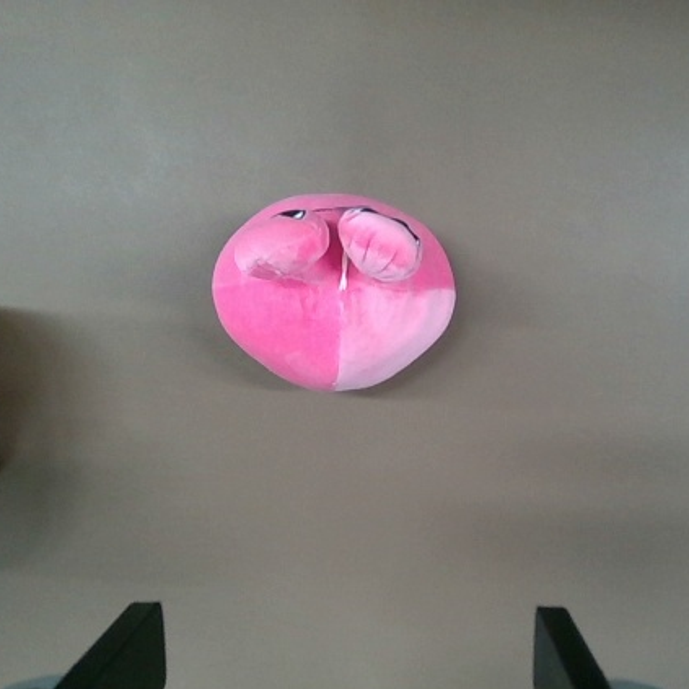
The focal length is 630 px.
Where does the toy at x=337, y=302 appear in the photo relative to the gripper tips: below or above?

Above.

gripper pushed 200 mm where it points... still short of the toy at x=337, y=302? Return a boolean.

True

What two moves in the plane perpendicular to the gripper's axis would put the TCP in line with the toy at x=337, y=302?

27 mm left and 90 mm up.

